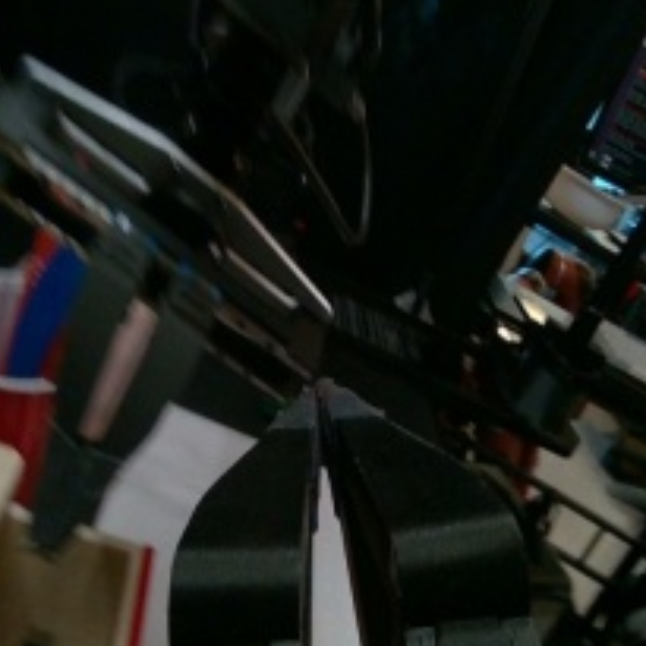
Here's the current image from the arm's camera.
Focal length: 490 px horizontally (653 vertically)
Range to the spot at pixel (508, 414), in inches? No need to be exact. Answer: 30 in
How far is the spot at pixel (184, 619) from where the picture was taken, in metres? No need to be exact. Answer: 0.07 m
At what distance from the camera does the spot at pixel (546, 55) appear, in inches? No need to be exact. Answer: 32 in
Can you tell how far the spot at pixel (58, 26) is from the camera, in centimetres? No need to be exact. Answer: 75 cm
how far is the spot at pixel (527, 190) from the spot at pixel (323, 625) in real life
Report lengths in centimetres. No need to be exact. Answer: 67 cm
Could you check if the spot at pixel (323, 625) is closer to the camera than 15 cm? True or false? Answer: false
